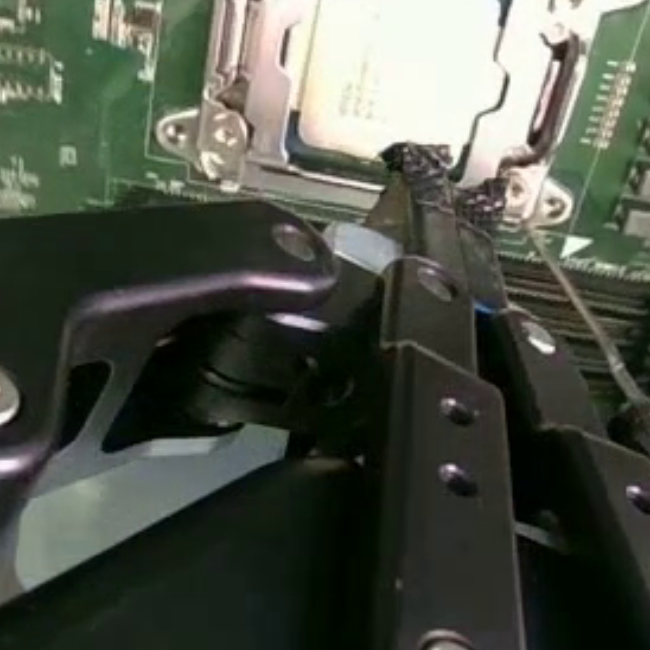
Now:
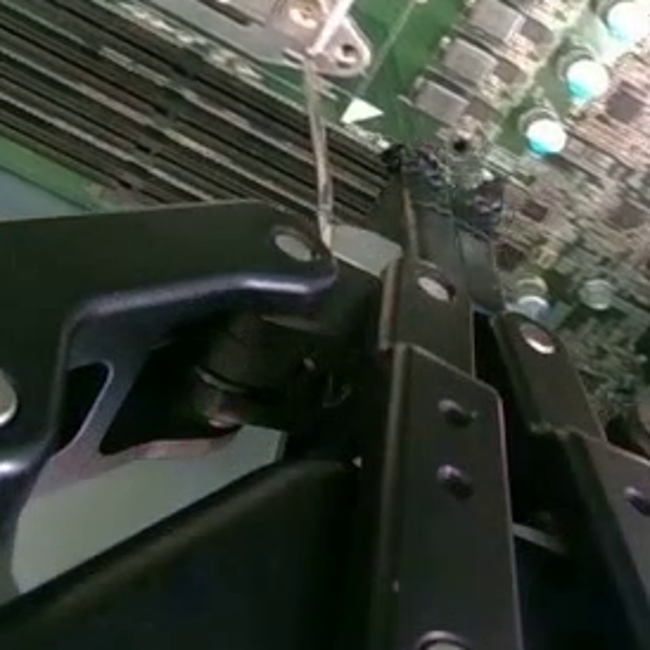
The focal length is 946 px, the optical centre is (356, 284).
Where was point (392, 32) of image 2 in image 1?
[586, 176]
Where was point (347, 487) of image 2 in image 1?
on the gripper
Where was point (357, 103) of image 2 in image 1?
[570, 240]
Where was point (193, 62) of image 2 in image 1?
hidden
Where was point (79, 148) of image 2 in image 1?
hidden
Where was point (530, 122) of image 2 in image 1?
out of view
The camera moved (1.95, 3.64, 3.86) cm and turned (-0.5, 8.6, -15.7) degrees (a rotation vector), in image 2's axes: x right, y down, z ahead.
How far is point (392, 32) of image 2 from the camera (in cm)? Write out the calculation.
Same point in image 1: (586, 176)
Lens distortion: small
Without the rotation = (586, 176) rotated by (0.5, -8.6, 15.7) degrees = (463, 216)
Disparity in y = 216 - 32 = 184 px
Pixels from centre = 216 - 284 = -68 px
Depth = (focal length * move down - pixels from centre * move ahead) / disparity = (946 * 3.64 - (-68) * 3.86) / 184 = (3443.44 - (-262.48)) / 184 = 3705.92 / 184 = 20.1 cm
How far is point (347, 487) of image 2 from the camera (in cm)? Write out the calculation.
Same point in image 1: it moves with the camera, so can't triangulate
Depth ≈ 8.6 cm
